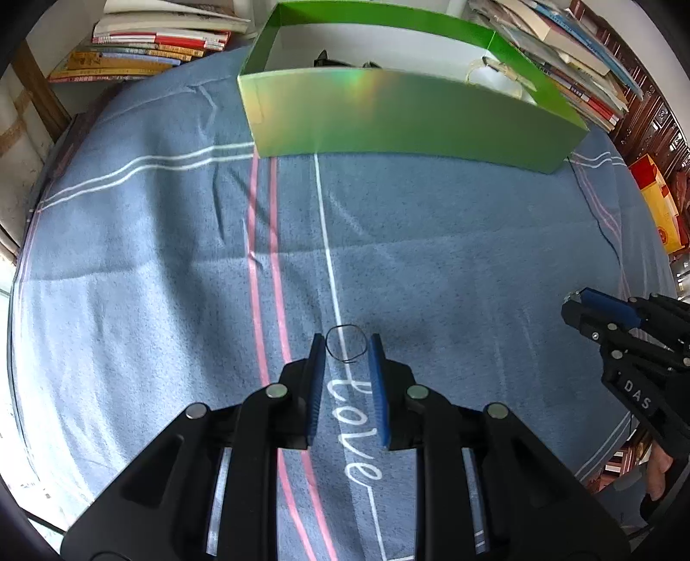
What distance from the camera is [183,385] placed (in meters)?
0.124

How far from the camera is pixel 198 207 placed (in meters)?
0.161

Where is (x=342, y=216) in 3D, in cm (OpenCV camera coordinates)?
(-0.2, -3.6, 16.5)

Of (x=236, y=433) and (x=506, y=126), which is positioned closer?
(x=236, y=433)

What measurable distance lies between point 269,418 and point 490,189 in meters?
0.211

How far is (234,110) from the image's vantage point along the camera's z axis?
0.196 metres

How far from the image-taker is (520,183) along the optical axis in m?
0.189

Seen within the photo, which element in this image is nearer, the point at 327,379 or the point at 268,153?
the point at 327,379

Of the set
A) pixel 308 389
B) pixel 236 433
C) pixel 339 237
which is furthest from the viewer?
pixel 339 237

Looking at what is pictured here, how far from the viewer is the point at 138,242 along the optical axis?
14.9 centimetres

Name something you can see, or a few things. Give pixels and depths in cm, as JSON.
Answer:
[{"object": "blue cloth", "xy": [431, 267], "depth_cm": 15.8}]

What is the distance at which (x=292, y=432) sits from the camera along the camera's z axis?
64 millimetres

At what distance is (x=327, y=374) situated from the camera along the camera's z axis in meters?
0.135

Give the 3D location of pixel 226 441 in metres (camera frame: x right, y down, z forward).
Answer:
(-0.035, 0.049, 0.061)

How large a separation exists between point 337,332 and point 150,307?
12.2cm

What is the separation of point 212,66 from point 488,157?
1.081 feet

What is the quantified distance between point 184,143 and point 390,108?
17.4cm

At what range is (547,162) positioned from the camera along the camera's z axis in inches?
7.11
